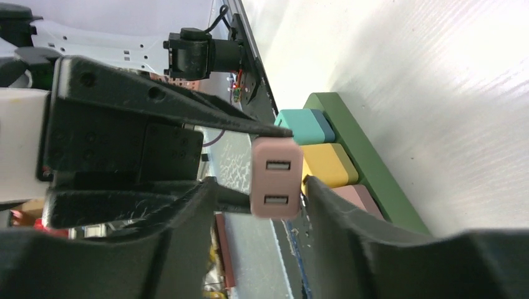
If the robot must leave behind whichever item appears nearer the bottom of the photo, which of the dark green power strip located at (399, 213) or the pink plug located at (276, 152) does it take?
the pink plug
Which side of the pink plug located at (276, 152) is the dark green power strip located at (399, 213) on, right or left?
right
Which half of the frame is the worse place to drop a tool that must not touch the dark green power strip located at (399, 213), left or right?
right
